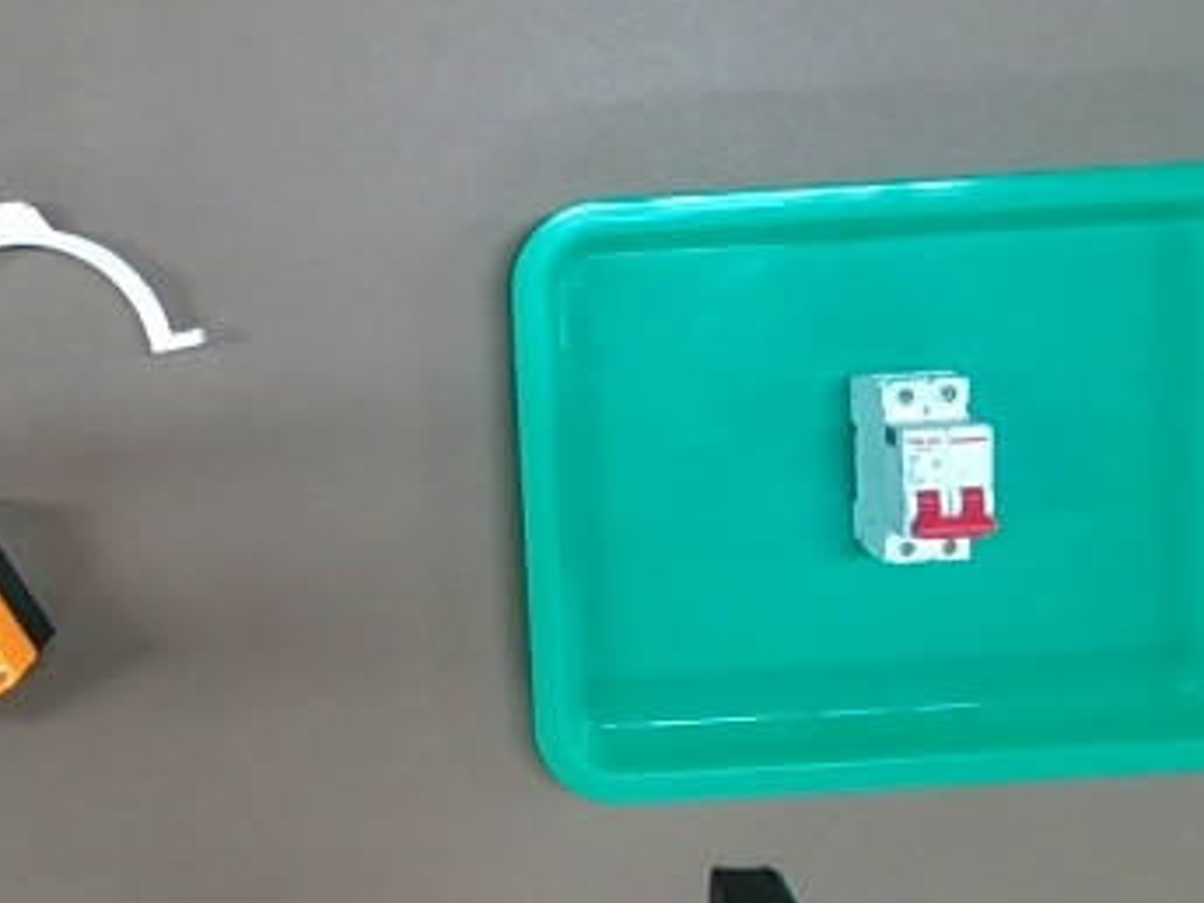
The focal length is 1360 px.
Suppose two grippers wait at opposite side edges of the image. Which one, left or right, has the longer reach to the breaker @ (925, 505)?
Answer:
Left.
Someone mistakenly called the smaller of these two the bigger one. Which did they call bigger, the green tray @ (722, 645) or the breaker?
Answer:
The breaker.
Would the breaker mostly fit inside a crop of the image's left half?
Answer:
No.
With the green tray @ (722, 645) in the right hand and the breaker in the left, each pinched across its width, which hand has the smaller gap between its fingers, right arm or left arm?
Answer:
Left arm.
